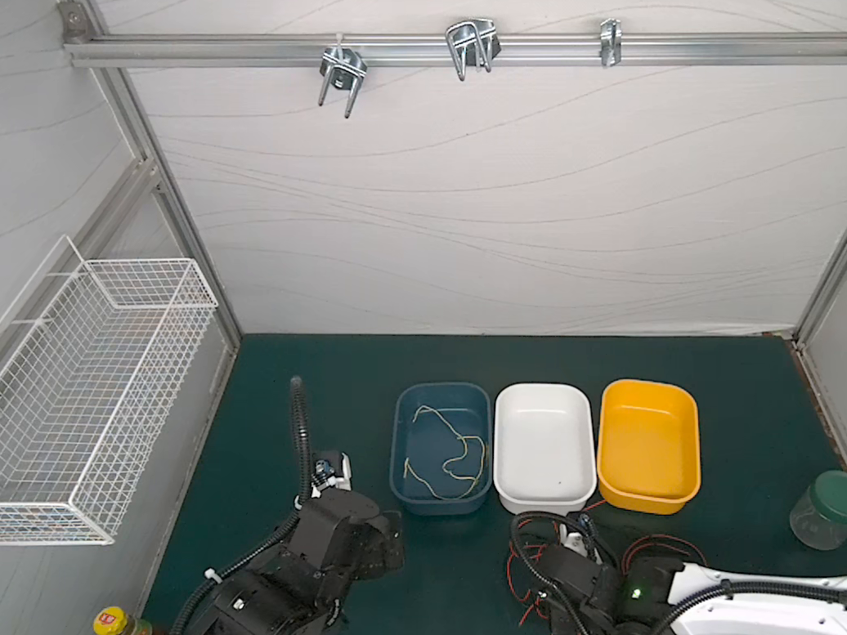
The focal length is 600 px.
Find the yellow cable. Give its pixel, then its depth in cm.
(463, 438), 106.7 cm
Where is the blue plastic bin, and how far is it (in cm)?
(440, 443), 106.6 cm
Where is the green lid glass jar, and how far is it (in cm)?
(821, 518), 88.1 cm
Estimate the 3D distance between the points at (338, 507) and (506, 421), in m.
0.570
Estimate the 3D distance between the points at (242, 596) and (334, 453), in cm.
18.7
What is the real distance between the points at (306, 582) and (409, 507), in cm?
45.3
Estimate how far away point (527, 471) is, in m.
1.024
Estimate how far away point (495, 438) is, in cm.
99.7
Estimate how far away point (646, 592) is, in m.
0.595
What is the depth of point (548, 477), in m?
1.021
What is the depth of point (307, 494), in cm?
53.5
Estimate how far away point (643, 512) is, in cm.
97.2
